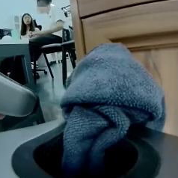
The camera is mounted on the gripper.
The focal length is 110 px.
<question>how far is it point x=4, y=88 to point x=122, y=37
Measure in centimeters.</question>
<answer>About 12.6 cm</answer>
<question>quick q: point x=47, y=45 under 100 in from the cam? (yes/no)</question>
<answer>Yes</answer>
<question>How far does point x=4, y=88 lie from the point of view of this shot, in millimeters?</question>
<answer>About 78 mm</answer>
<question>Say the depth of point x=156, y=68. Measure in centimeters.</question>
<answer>About 11.9 cm</answer>
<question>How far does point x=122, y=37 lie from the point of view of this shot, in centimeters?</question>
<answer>About 11.6 cm</answer>
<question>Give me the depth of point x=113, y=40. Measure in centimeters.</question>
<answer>About 12.3 cm</answer>
